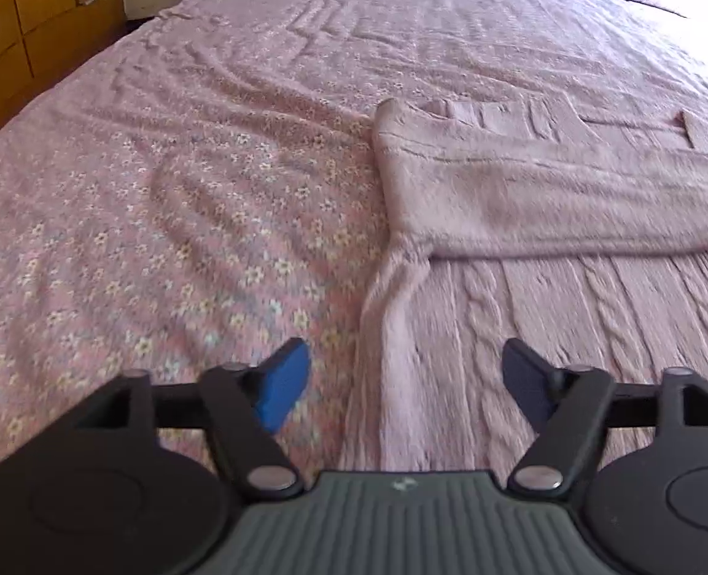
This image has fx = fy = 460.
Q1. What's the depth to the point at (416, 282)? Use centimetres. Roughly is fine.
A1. Approximately 23 cm.

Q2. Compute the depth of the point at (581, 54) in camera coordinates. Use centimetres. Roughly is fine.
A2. Approximately 51 cm.

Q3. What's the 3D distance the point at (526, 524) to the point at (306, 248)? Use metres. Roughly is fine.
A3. Approximately 0.22 m.

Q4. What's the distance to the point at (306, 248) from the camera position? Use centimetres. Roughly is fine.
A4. Approximately 26 cm.

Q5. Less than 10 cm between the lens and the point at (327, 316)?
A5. No.

